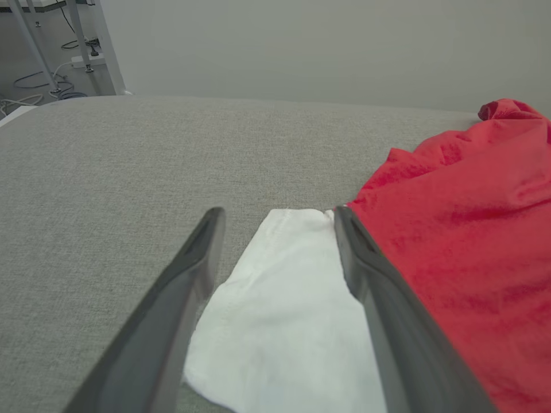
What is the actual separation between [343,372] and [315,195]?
0.13 m

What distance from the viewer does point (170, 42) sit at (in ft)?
1.84

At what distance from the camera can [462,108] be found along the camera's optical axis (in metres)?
0.62

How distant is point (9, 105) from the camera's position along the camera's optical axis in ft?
3.43

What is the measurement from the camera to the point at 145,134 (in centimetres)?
30.3

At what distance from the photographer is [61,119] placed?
1.096 ft

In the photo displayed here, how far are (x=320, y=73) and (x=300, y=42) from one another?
76mm

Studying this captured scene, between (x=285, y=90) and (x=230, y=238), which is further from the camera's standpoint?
(x=285, y=90)

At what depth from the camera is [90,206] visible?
0.22 m

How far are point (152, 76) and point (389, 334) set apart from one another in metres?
0.71

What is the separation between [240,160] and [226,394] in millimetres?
192

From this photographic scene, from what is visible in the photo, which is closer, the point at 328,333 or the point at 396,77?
the point at 328,333

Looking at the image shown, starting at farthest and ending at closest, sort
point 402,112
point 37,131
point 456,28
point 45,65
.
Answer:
point 45,65 > point 456,28 > point 402,112 > point 37,131

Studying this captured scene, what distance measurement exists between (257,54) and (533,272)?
56.4cm

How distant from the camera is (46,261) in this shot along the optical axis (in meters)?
0.19

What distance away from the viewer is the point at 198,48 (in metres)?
0.57

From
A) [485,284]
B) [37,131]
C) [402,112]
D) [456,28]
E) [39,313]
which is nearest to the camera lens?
[39,313]

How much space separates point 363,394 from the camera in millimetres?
149

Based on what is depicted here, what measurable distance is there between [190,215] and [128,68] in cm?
56.9

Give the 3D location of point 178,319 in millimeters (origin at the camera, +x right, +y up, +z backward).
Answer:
(-24, -27, -68)

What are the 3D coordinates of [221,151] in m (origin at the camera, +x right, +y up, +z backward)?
(-0.055, 0.056, -0.282)

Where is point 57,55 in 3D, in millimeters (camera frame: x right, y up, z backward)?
(-1221, 843, -1458)

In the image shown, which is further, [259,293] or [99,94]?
[99,94]
